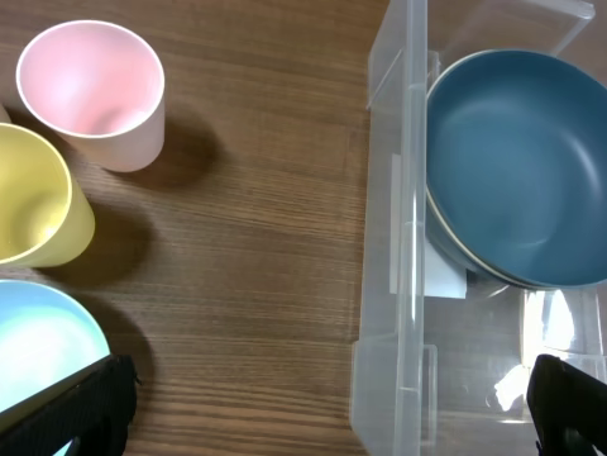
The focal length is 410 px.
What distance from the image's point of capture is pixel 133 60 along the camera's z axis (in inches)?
10.64

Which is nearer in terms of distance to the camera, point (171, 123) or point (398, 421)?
point (398, 421)

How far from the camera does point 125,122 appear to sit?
1.073 feet

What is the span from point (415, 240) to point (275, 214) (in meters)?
0.149

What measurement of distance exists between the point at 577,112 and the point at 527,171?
0.067m

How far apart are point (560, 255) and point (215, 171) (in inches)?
11.46

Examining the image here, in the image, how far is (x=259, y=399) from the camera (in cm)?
29.8

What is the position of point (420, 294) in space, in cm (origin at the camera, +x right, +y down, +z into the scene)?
(6.0, 3.4, 20.5)

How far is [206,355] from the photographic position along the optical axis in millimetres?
299

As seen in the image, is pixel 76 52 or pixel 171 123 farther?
pixel 171 123

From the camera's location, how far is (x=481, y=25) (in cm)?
34.4

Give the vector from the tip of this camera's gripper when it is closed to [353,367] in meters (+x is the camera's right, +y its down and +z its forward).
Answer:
(0.032, 0.074, 0.220)

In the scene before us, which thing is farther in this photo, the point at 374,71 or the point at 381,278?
the point at 374,71

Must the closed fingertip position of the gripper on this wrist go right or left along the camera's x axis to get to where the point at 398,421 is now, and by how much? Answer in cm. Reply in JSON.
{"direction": "right", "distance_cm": 3.9}

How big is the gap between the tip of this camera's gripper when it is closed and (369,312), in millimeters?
213

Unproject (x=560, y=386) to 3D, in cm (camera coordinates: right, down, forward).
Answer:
(5.2, 3.2, 7.9)

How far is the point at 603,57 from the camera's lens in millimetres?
362

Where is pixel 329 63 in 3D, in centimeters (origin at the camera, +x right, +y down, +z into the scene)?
(2.4, -15.0, 37.5)

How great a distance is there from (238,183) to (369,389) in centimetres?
18.4

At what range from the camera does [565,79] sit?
1.125 feet

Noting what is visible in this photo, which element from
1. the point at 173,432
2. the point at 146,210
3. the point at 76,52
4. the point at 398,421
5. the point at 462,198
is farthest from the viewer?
the point at 462,198

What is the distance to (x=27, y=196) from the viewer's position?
29.0cm

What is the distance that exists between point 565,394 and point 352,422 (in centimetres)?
25.6

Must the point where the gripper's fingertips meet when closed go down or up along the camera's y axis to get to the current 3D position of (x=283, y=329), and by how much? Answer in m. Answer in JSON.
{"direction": "down", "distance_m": 0.043}

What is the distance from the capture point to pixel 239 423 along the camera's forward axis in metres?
0.292

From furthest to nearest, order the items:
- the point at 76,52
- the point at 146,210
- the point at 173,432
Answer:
the point at 146,210, the point at 173,432, the point at 76,52

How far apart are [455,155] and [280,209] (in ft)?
0.526
